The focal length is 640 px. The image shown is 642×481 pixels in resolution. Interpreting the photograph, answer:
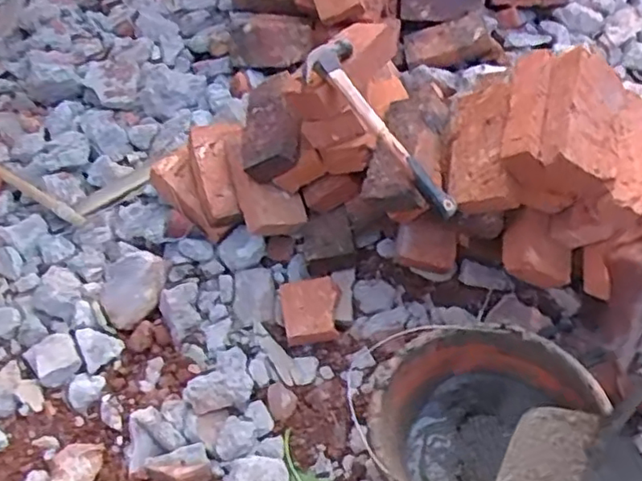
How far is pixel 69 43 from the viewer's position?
1243mm

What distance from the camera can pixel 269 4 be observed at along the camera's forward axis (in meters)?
1.24

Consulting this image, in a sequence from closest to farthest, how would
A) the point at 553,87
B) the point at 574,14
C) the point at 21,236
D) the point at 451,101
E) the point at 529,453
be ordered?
the point at 529,453 → the point at 553,87 → the point at 21,236 → the point at 451,101 → the point at 574,14

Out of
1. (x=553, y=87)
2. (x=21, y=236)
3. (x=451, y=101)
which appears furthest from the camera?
(x=451, y=101)

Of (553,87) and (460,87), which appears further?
(460,87)

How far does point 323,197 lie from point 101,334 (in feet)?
1.22

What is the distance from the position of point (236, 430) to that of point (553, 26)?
3.139 feet

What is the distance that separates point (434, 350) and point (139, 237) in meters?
0.51

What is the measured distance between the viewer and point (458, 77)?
44.40 inches

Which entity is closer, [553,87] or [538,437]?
[538,437]

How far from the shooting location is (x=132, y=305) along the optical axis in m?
0.92

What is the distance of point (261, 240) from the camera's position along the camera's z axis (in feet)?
3.17

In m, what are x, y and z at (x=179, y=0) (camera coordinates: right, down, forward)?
(-0.286, -0.487, 1.296)

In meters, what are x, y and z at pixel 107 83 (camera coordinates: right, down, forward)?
(-0.385, -0.284, 1.154)

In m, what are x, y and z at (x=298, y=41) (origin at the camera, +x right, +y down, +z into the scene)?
(-0.041, -0.353, 1.133)

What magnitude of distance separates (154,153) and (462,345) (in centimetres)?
64.4

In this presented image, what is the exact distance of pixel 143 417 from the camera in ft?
2.79

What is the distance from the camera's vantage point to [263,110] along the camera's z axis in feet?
2.98

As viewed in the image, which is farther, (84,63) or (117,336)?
(84,63)

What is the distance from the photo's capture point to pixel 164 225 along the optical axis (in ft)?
3.12

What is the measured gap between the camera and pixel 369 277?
3.142ft

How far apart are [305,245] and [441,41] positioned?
48.0 centimetres

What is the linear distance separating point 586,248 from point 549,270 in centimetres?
5.3
